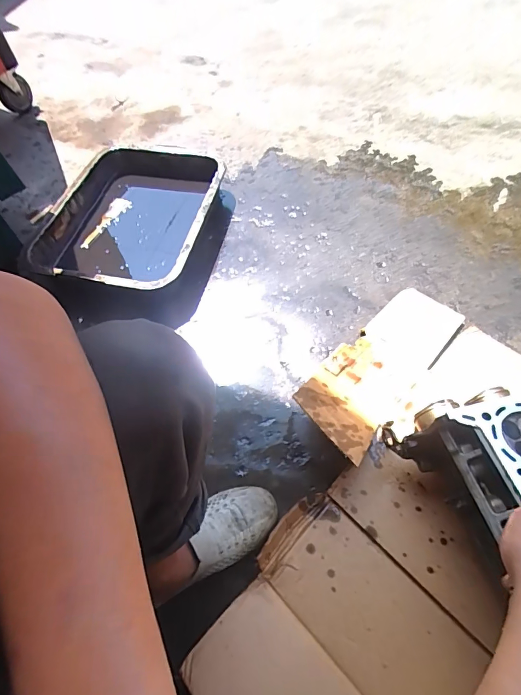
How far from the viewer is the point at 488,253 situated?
0.918 m

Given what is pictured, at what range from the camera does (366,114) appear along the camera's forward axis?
1416mm

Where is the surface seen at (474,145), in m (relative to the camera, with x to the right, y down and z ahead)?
(0.749, -0.707, 1.303)

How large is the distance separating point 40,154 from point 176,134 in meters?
0.451

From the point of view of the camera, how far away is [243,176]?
3.792ft

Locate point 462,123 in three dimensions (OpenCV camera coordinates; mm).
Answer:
(736, -818, 1355)

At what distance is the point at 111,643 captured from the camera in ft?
0.552

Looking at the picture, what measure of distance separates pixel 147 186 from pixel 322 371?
0.834 metres

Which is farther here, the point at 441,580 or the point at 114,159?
the point at 114,159

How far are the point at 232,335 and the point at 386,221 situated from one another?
52.7 centimetres

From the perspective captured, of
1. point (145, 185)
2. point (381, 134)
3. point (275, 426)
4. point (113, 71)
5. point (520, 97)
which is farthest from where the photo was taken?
point (113, 71)

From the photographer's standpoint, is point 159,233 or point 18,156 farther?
point 18,156

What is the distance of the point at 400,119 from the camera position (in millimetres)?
1395

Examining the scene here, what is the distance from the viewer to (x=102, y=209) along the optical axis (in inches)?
43.02

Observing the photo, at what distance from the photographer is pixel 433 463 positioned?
0.598 m

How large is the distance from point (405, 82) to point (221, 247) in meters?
1.186

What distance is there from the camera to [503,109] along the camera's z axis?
1403mm

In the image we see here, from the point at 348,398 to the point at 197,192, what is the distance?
31.69 inches

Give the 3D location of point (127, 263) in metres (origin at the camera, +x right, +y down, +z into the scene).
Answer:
(-0.337, -0.215, 0.975)

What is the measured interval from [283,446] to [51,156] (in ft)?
4.036

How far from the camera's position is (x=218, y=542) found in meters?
0.589

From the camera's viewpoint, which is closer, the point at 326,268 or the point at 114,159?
the point at 326,268

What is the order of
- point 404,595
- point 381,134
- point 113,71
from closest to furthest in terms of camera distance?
point 404,595, point 381,134, point 113,71
